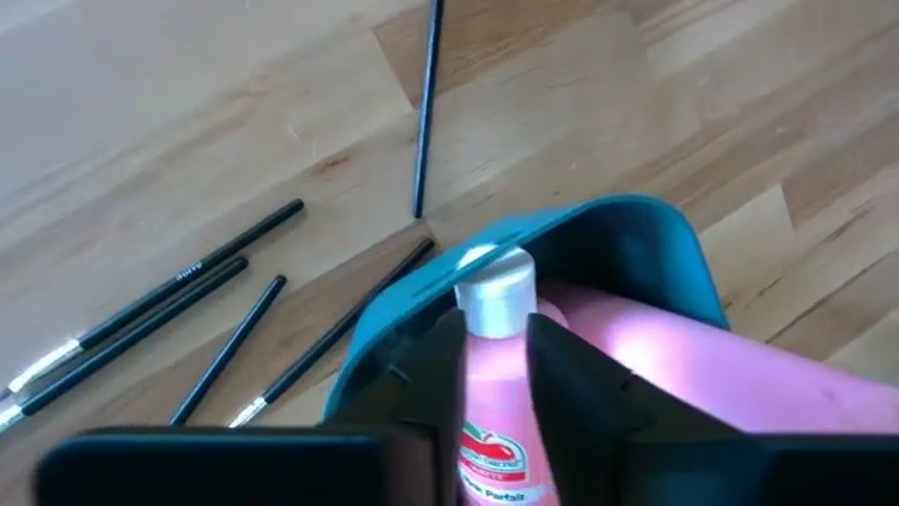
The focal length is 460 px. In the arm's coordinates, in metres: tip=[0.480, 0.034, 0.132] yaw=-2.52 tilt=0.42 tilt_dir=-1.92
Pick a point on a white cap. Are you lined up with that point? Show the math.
White cap: at (497, 293)
Spot straight below the gripper: (393, 272)
Gap right in the image ≈ 0.008 m
Gap up in the image ≈ 0.006 m (as if seen from straight overhead; perspective puts the point's pixel below the landing spot)
Image right, in the arm's axes = (cos(yaw), sin(yaw)) = (cos(-2.52), sin(-2.52)) = (-0.813, -0.582)
Image up, in the arm's axes = (-sin(yaw), cos(yaw)) = (0.582, -0.813)
Move = gap right × image right + gap up × image up = 0.008 × (-0.813, -0.582) + 0.006 × (0.582, -0.813) = (-0.003, -0.010) m
Target = tip + move = (0.480, 0.034) + (-0.003, -0.010) = (0.477, 0.024) m
Length of the move = √((-0.003)² + (-0.010)²) = 0.010 m
Lined up (within 0.02 m)? 0.010 < 0.02, so yes
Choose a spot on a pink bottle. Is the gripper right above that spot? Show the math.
Pink bottle: at (694, 352)
Spot straight below the gripper: (393, 272)
Gap right in the image ≈ 0.056 m
Gap up in the image ≈ -0.009 m
Image right, in the arm's axes = (cos(yaw), sin(yaw)) = (cos(-2.52), sin(-2.52)) = (-0.813, -0.582)
Image up, in the arm's axes = (-sin(yaw), cos(yaw)) = (0.582, -0.813)
Move = gap right × image right + gap up × image up = 0.056 × (-0.813, -0.582) + (-0.009) × (0.582, -0.813) = (-0.051, -0.025) m
Target = tip + move = (0.480, 0.034) + (-0.051, -0.025) = (0.429, 0.009) m
Length of the move = √((-0.051)² + (-0.025)²) = 0.057 m
Lined up (within 0.02 m)? 0.057 ≥ 0.02, so no
